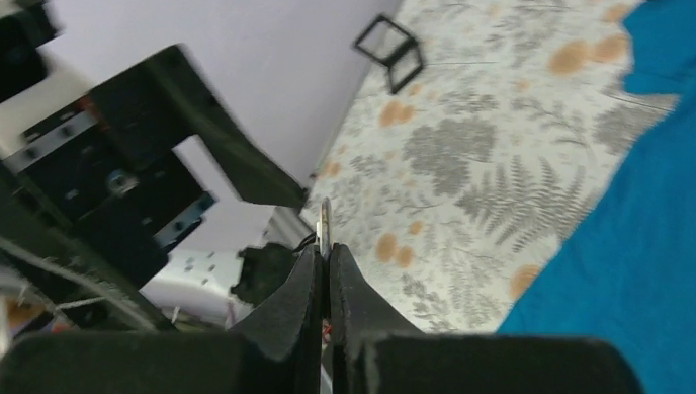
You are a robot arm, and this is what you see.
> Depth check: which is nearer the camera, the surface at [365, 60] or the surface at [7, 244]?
the surface at [7, 244]
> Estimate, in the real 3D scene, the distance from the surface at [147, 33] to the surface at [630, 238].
roughly 71.3cm
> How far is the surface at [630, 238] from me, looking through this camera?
roughly 35.1cm
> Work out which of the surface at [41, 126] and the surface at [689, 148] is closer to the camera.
the surface at [41, 126]
